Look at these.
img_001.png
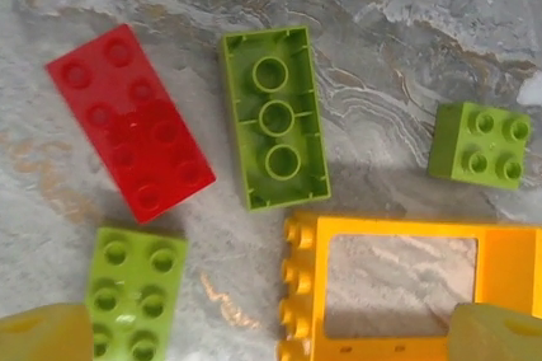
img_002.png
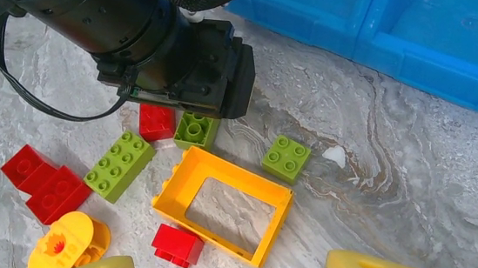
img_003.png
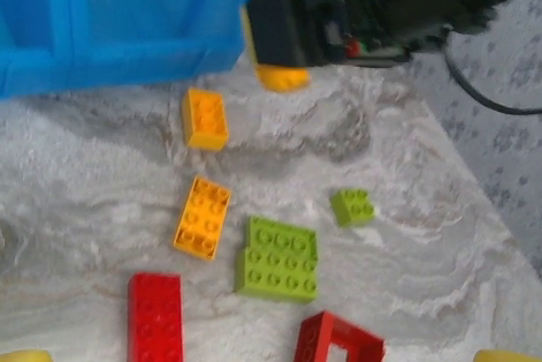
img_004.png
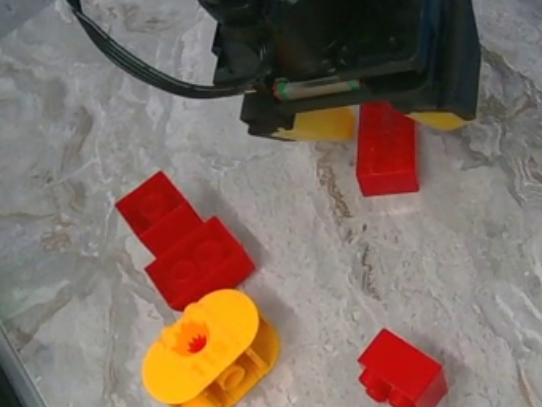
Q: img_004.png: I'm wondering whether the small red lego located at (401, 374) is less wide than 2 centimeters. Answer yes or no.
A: No
